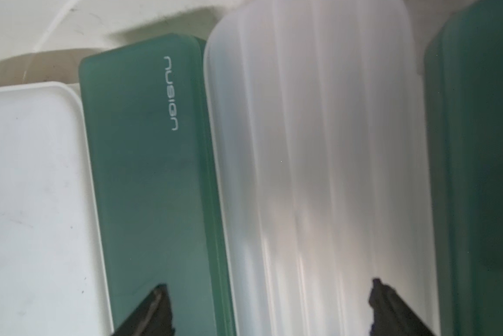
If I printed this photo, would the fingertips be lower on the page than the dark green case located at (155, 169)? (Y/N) Y
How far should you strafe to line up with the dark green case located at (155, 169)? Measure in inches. 2.0 inches to the left
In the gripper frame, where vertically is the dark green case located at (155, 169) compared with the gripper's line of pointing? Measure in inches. 0.6 inches up
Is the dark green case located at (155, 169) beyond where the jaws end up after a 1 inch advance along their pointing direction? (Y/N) Y
